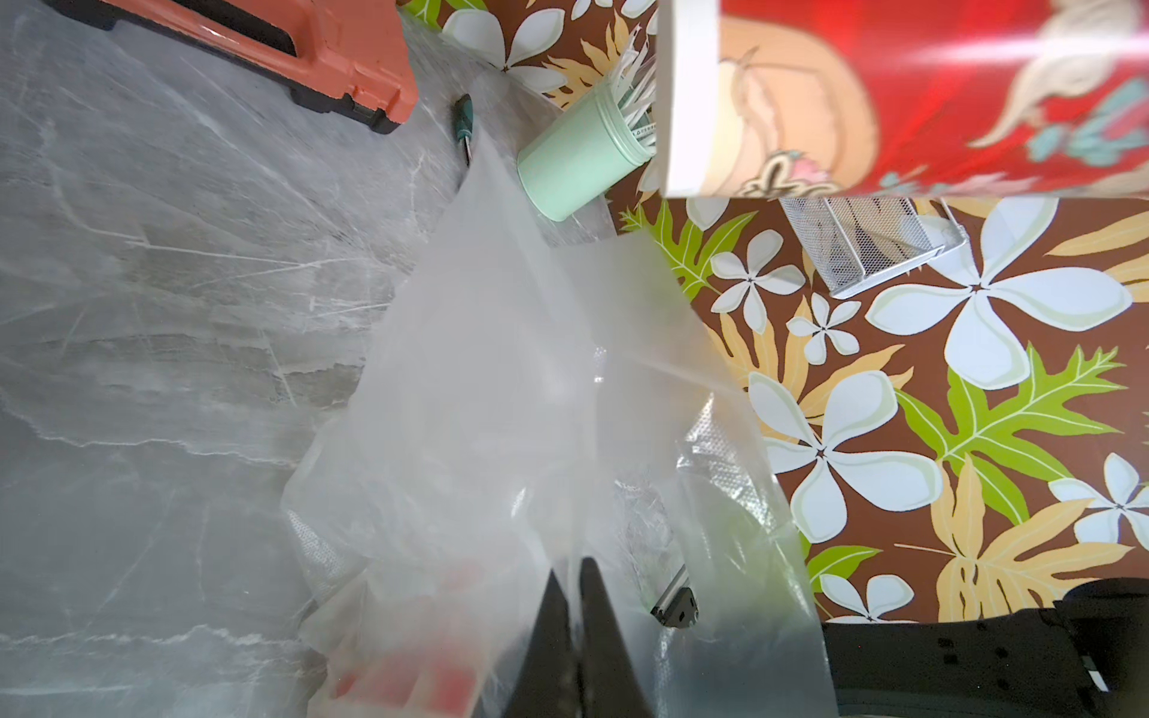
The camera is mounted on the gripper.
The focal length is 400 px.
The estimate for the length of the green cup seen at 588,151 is 151mm.
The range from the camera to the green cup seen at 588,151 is 487mm.
